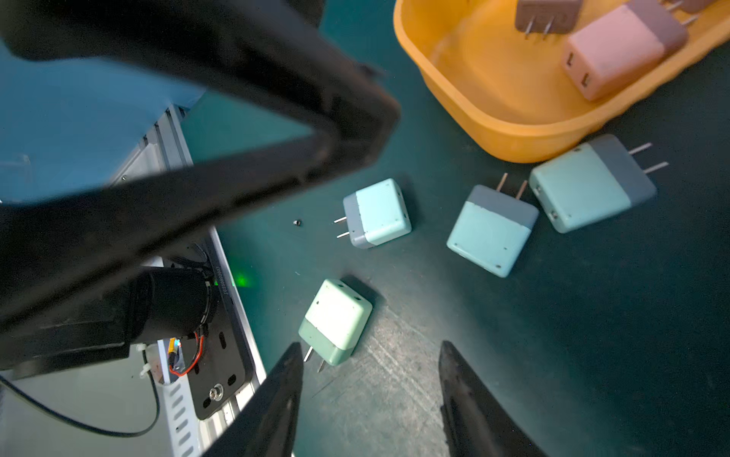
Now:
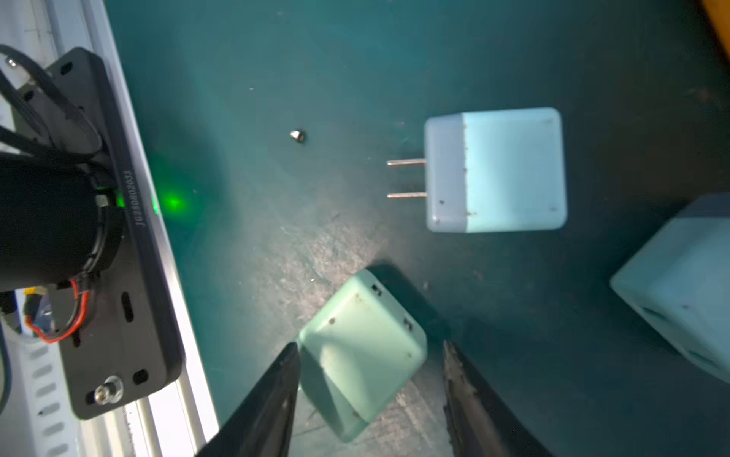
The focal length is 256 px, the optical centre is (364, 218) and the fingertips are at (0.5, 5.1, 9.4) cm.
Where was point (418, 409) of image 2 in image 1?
[379, 352]
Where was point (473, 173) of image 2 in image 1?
[363, 215]
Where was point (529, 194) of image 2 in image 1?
[387, 216]
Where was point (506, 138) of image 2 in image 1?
[373, 196]
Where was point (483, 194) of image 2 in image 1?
[369, 222]
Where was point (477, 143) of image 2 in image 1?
[363, 202]
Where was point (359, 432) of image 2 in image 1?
[343, 359]
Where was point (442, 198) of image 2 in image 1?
[353, 229]
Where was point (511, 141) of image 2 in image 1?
[375, 197]
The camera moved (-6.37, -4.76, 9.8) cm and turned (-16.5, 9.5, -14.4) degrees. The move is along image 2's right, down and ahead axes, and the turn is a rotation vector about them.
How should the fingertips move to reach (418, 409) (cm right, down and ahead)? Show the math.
In image 1: (379, 352)
Lens distortion: small
With the camera's turn undone = (379, 352) rotated by (16.5, -9.5, 14.4) degrees = (315, 264)
Shift in y = 264 - 409 = -145 px
Pixels from centre = 264 - 218 = 46 px
Depth = (focal length · move down - pixels from centre · move ahead) / shift = (256 · (-4.76) - 46 · 9.8) / (-145) = (-1218.56 - 450.8) / (-145) = -1669.36 / (-145) = 11.5 cm
Right of the camera ≈ 2.4 cm
Down from the camera ≈ 8.0 cm
From the fingertips = (right, down, depth) - fingertips = (2.4, 8.0, 11.5) - (0.5, 5.1, 9.4) = (1.9, 2.9, 2.1) cm
Between the fingers? no
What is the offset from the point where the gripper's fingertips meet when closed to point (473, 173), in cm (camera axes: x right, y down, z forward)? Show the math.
In image 1: (363, 215)
Lens distortion: small
With the camera's turn undone = (363, 215) rotated by (16.5, -9.5, 14.4) degrees = (330, 133)
Shift in x = 330 - 473 = -143 px
Pixels from centre = 330 - 364 = -34 px
Depth = (focal length · move right - pixels from centre · move ahead) / shift = (256 · (-6.37) - (-34) · 9.8) / (-143) = (-1630.72 - (-333.2)) / (-143) = -1297.52 / (-143) = 9.1 cm
Right of the camera = (x - centre x) · depth / focal length = (473 - 364) · 9.1 / 256 = 3.9 cm
Down from the camera = (y - centre y) · depth / focal length = (173 - 218) · 9.1 / 256 = -1.6 cm
From the fingertips = (right, down, depth) - fingertips = (3.9, -1.6, 9.1) - (0.5, 5.1, 9.4) = (3.4, -6.7, -0.3) cm
Between the fingers? no
